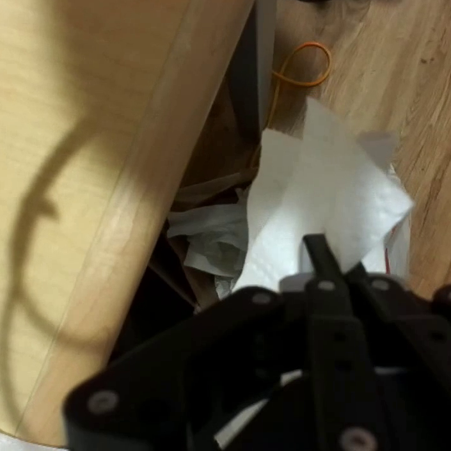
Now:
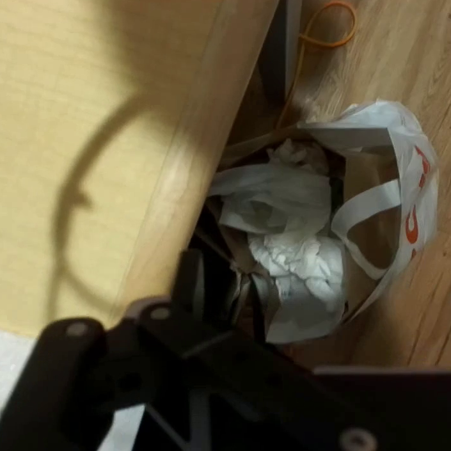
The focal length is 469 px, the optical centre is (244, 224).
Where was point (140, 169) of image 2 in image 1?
[79, 216]
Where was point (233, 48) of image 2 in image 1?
[187, 87]
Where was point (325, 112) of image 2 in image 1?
hidden
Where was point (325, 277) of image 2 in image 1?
hidden
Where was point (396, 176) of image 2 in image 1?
hidden
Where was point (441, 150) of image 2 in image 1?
[413, 192]
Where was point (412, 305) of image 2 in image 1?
hidden
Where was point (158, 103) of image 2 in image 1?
[102, 143]
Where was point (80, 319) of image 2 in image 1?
on the gripper
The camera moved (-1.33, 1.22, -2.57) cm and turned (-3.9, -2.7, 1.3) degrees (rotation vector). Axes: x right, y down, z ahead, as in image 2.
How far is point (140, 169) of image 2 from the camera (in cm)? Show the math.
In image 1: (79, 216)
Lens distortion: small
Corrected for the turn = (79, 216) rotated by (3.9, 2.7, -1.3) degrees = (102, 188)
Parallax in x = 102 - 140 = -38 px
Pixels from centre = 102 - 244 = -142 px
Depth = (focal length × move right - pixels from centre × move ahead) / parallax = (469 × (-1.33) - (-142) × (-2.57)) / (-38) = (-623.77 - 364.94) / (-38) = -988.71 / (-38) = 26.0 cm
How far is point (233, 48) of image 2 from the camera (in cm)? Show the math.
In image 1: (187, 87)
Lens distortion: small
Corrected for the turn = (187, 87) rotated by (3.9, 2.7, -1.3) degrees = (205, 53)
Parallax in x = 205 - 233 = -28 px
Pixels from centre = 205 - 244 = -39 px
Depth = (focal length × move right - pixels from centre × move ahead) / parallax = (469 × (-1.33) - (-39) × (-2.57)) / (-28) = (-623.77 - 100.23) / (-28) = -724 / (-28) = 25.9 cm
